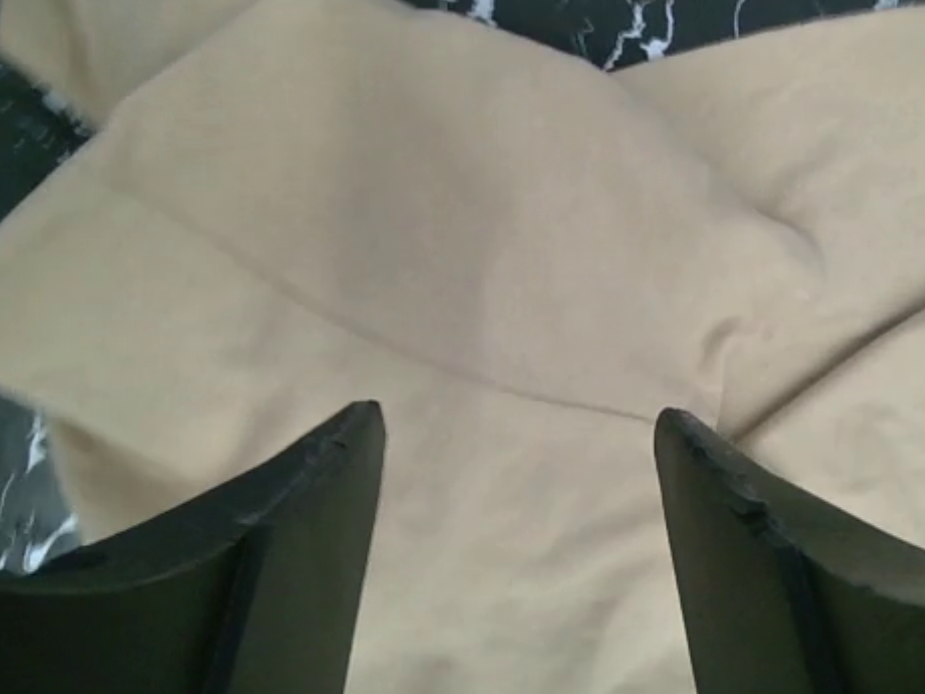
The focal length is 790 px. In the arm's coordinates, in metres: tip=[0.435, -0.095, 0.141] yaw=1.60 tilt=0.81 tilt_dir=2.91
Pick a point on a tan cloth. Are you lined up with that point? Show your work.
Tan cloth: at (869, 239)
Where the gripper would land if it went straight down: (429, 351)
Error right in the image ≈ 0.177 m
Error up in the image ≈ 0.041 m
Image right, in the arm's axes = (cos(yaw), sin(yaw)) = (cos(1.60), sin(1.60)) = (-0.029, 1.000)
Image up, in the arm's axes = (-sin(yaw), cos(yaw)) = (-1.000, -0.029)
Move = error right × image right + error up × image up = 0.177 × (-0.029, 1.000) + 0.041 × (-1.000, -0.029) = (-0.046, 0.176) m
Target = tip + move = (0.435, -0.095) + (-0.046, 0.176) = (0.389, 0.081) m
Distance to move = √((-0.046)² + 0.176²) = 0.182 m
Lined up (within 0.02 m)? 0.182 ≥ 0.02, so no
